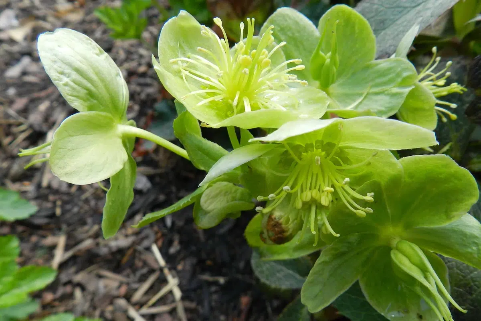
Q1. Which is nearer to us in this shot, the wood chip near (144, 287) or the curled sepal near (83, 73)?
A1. The curled sepal.

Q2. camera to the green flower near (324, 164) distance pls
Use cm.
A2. 12.1 cm.

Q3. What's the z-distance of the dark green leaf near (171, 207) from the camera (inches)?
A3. 4.9 in.

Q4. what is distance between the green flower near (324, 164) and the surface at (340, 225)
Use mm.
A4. 13 mm.

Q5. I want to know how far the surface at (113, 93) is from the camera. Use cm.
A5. 13.3 cm.

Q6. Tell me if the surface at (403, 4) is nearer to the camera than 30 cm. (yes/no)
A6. Yes.

